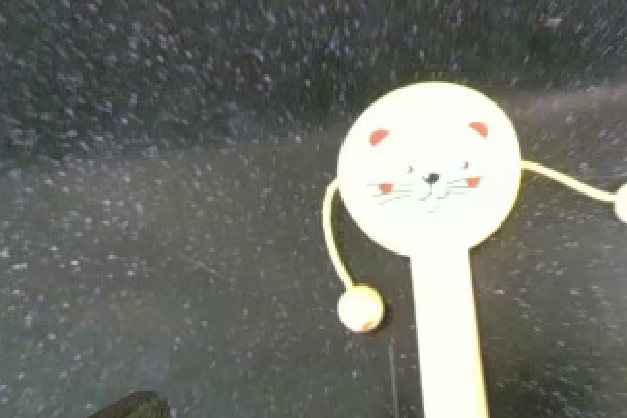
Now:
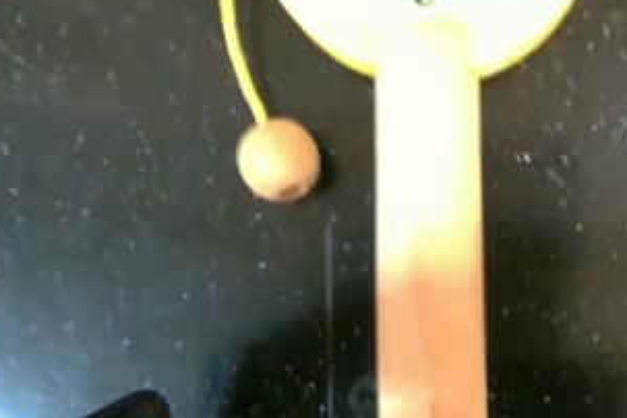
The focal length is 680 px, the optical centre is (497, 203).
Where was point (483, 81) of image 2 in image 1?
[470, 250]
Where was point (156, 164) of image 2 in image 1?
[289, 321]
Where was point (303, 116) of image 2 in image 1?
[372, 283]
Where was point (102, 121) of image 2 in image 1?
[258, 300]
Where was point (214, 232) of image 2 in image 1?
[324, 357]
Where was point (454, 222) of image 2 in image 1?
[460, 328]
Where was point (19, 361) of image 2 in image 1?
out of view
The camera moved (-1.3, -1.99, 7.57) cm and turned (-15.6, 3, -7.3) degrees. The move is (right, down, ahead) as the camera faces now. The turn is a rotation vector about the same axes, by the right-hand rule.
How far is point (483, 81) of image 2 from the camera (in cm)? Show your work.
Same point in image 1: (470, 250)
Lens distortion: small
Corrected for the turn = (470, 250) rotated by (15.6, -3, 7.3) degrees = (439, 57)
Parallax in x = 439 − 483 = -44 px
Pixels from centre = 439 − 497 = -58 px
Depth = (focal length × move right − pixels from centre × move ahead) / parallax = (680 × (-1.3) − (-58) × 7.57) / (-44) = (-884 − (-439.06)) / (-44) = -444.94 / (-44) = 10.1 cm
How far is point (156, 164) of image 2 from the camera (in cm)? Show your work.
Same point in image 1: (289, 321)
Lens distortion: small
Corrected for the turn = (289, 321) rotated by (15.6, -3, 7.3) degrees = (249, 105)
Parallax in x = 249 − 156 = 93 px
Pixels from centre = 249 − 497 = -248 px
Depth = (focal length × move right − pixels from centre × move ahead) / parallax = (680 × (-1.3) − (-248) × 7.57) / 93 = (-884 − (-1877.36)) / 93 = 993.36 / 93 = 10.7 cm
